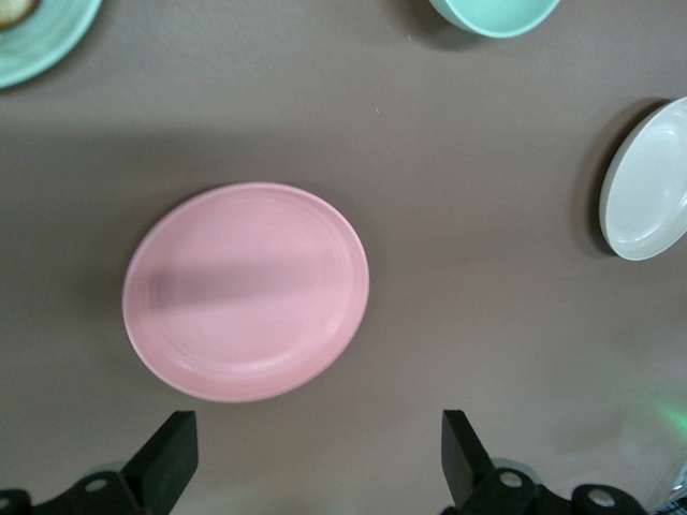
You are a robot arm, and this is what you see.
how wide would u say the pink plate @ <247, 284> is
I'd say 0.196 m.
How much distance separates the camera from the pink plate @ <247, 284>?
It's about 0.356 m away.
